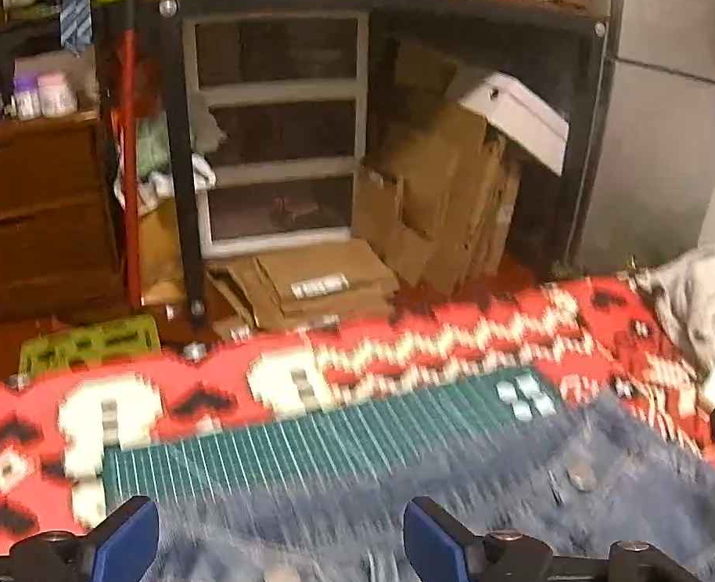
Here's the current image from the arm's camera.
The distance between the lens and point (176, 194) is 108.2 cm.
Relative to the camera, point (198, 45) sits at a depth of 126.9 cm.
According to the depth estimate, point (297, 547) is 25.8 cm from the camera.
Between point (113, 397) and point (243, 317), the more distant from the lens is point (243, 317).
